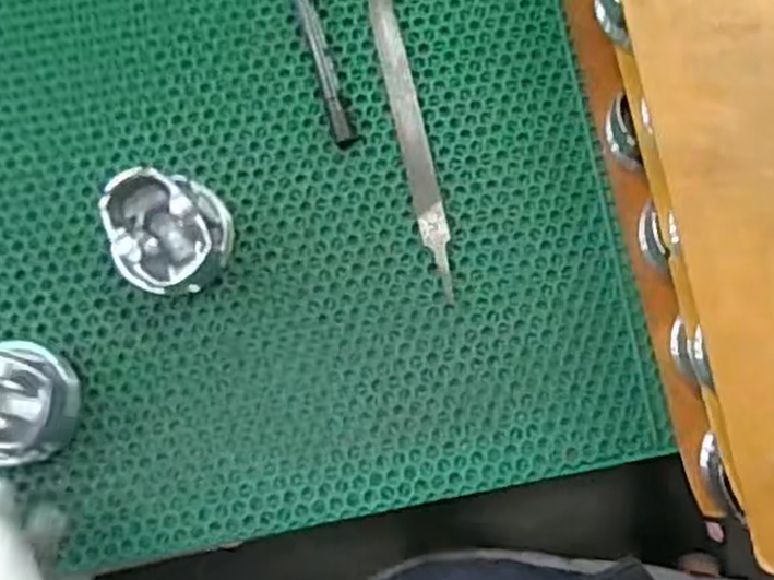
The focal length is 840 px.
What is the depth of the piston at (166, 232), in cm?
59.3
